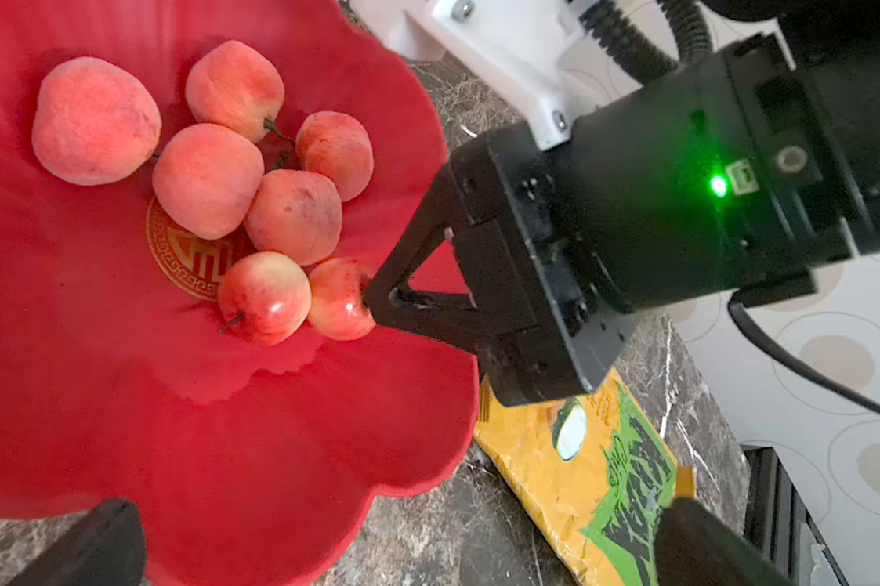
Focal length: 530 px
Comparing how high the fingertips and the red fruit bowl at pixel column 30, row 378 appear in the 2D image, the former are lower.
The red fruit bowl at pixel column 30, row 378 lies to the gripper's left.
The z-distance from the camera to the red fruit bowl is 15.5 cm.
